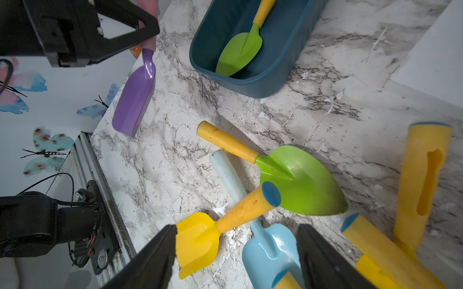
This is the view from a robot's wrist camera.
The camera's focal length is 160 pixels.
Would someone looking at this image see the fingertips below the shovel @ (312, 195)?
Yes.
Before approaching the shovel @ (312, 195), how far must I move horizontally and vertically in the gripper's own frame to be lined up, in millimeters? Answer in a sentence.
The alignment correction needed for the shovel @ (312, 195) in the gripper's own frame is 91 mm right and 46 mm down.
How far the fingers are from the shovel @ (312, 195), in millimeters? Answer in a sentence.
The gap from the gripper tips to the shovel @ (312, 195) is around 131 mm.
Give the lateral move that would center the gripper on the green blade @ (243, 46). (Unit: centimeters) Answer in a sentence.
The sideways correction needed to align the end effector with the green blade @ (243, 46) is 1.6 cm right.
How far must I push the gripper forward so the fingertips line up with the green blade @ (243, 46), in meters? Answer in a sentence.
The gripper's remaining advance to be level with the green blade @ (243, 46) is 0.260 m.
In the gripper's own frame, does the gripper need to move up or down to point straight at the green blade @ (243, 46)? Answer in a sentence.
For pointing at the green blade @ (243, 46), the required vertical shift in the gripper frame is up.
